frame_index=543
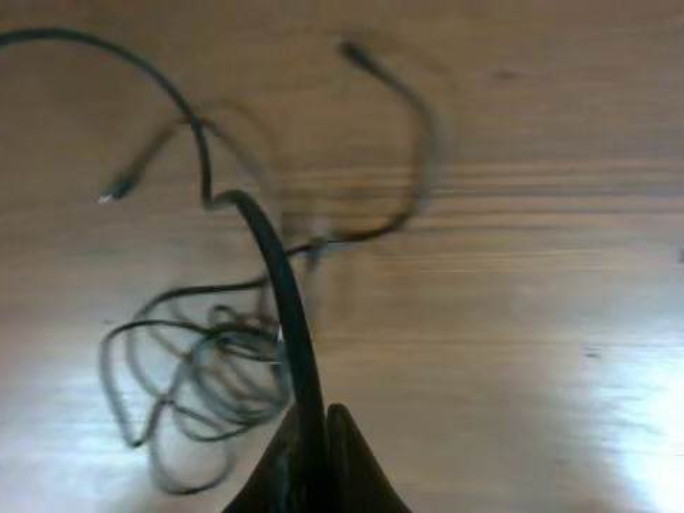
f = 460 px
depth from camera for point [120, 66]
278 mm.
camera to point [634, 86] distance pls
232 mm.
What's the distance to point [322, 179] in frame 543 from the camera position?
272 mm.
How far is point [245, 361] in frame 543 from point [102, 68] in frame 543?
209 mm.
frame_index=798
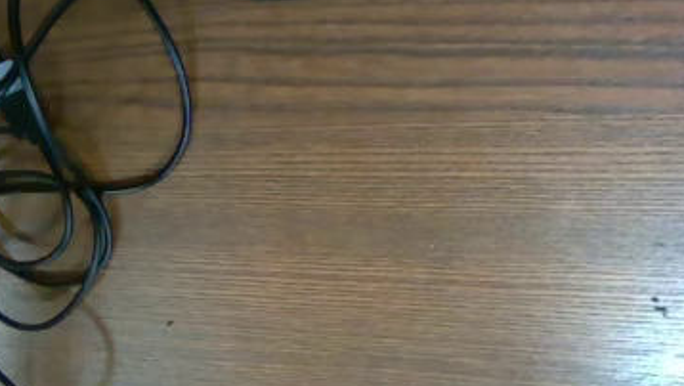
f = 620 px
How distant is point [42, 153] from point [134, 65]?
59 mm.
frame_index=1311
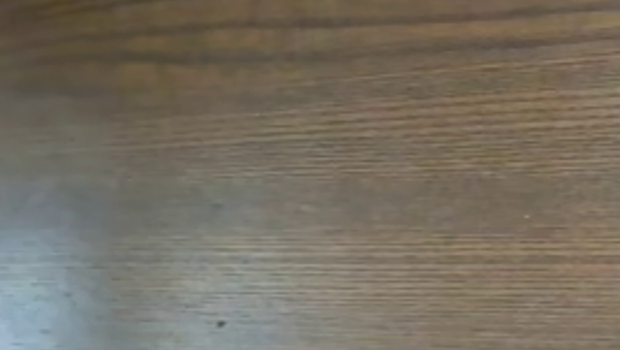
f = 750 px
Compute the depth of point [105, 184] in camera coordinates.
277 mm.
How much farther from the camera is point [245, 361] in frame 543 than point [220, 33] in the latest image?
73 mm.
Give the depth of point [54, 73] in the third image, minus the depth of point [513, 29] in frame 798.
39 mm.
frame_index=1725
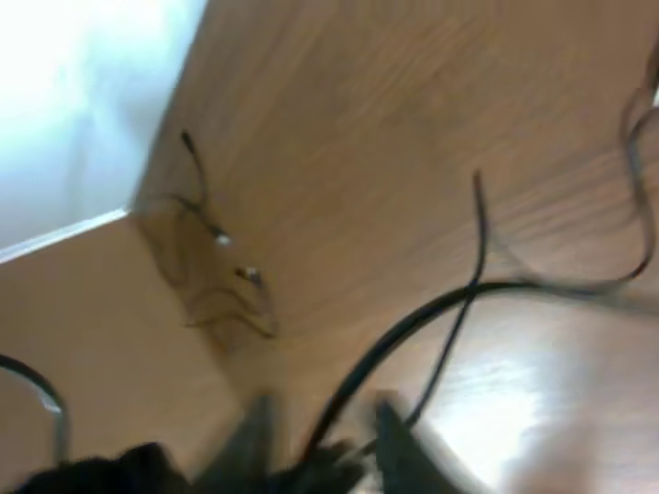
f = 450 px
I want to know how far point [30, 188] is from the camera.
709 mm.
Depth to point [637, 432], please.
372 mm.
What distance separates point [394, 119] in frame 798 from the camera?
239 mm.
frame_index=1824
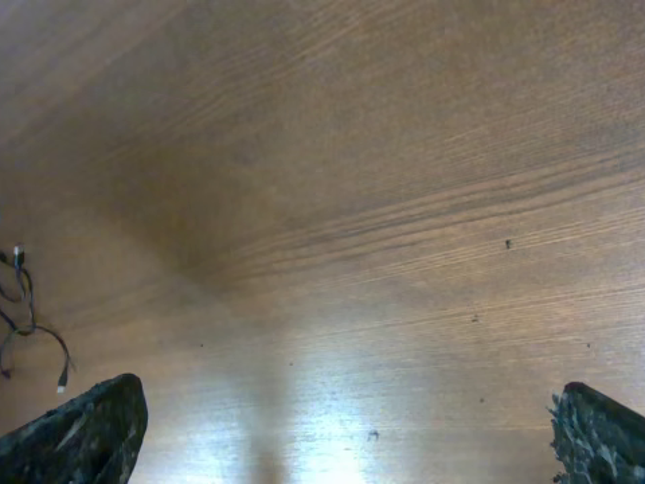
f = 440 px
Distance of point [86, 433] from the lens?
77 mm.
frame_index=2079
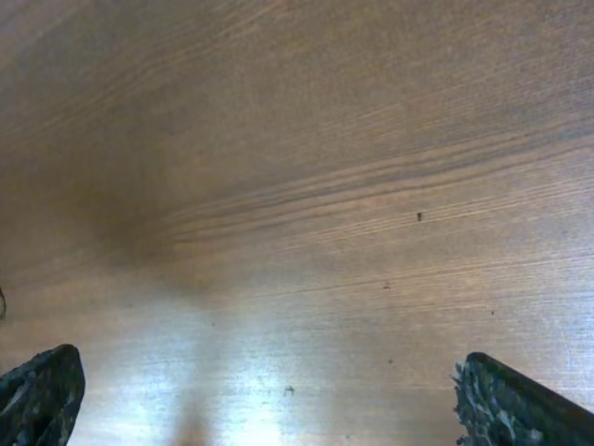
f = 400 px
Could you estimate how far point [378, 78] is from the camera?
318 mm.
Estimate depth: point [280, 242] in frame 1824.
430 mm.
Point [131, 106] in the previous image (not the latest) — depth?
486 mm.
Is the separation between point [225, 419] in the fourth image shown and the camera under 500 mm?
No.
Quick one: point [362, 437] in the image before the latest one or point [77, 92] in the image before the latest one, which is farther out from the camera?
Point [77, 92] in the image before the latest one.
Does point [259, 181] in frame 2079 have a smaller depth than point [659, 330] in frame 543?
No.
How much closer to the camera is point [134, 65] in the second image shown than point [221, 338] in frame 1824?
256 mm.
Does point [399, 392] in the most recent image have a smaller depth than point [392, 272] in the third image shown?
No.
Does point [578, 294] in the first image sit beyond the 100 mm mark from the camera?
Yes.
